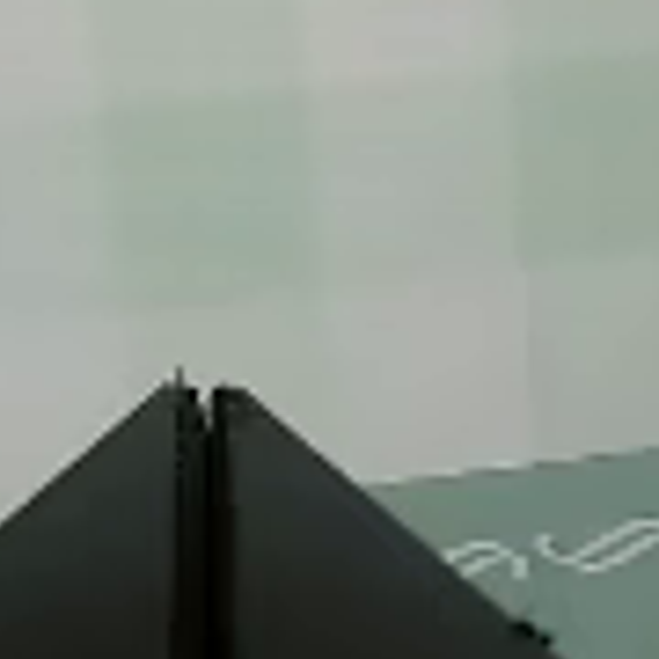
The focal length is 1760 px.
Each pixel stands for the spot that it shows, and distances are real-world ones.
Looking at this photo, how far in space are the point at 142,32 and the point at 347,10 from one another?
1.54 inches

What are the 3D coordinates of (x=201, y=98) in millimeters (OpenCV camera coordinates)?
(-24, -44, 330)

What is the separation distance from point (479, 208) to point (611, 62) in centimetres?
3.8

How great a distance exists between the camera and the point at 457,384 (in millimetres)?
349

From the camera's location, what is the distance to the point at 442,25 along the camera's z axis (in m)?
0.335

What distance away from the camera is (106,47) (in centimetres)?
32.5

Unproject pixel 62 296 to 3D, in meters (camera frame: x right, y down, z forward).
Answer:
(-0.051, -0.006, 0.332)

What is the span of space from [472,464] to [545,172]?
2.34 inches

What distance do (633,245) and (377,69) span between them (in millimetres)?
62

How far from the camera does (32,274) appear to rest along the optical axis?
331 millimetres

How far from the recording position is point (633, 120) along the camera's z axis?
345 millimetres

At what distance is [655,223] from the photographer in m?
0.350

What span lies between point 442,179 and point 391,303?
0.026 metres

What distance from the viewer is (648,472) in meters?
0.359

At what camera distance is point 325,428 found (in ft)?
1.132

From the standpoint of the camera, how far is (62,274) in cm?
33.1

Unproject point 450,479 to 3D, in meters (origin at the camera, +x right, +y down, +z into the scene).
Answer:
(0.024, 0.029, 0.352)
